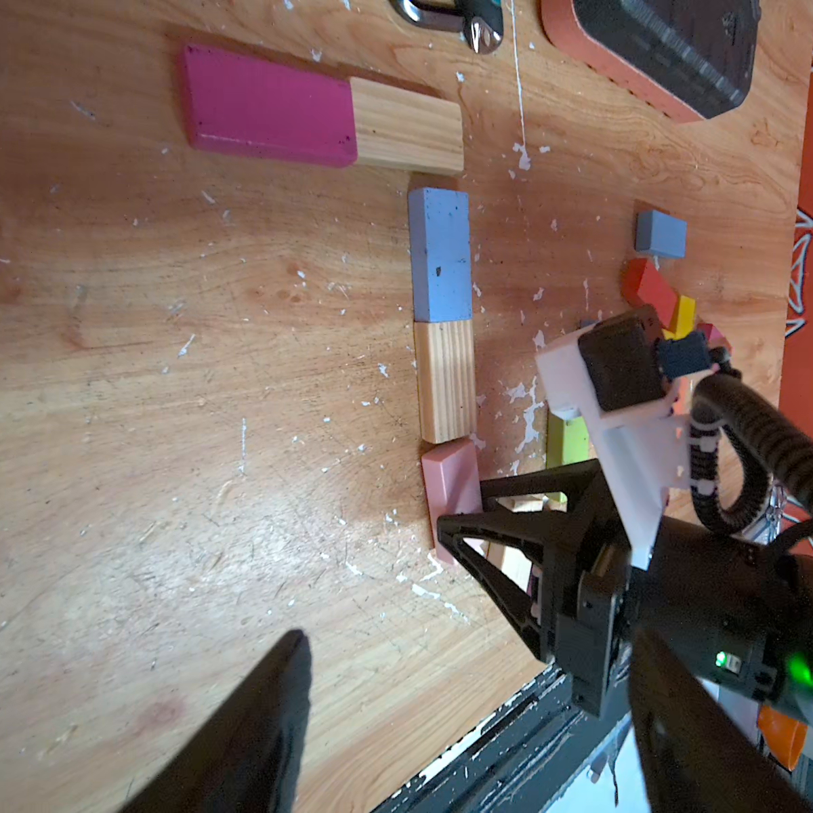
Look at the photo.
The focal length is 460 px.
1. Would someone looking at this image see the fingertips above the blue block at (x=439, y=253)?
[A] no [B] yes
A
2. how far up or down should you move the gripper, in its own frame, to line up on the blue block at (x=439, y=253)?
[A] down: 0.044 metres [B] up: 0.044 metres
B
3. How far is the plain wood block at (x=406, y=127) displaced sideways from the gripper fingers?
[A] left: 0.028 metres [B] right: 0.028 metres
A
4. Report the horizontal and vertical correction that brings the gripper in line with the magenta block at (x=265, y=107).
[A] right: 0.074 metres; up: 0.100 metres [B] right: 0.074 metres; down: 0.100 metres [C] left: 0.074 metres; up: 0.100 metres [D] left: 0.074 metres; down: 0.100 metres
C
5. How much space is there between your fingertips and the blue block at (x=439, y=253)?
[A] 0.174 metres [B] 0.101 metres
A
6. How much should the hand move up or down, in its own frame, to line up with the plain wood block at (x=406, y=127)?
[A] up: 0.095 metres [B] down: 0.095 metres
A
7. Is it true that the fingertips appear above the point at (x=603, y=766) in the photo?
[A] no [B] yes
B
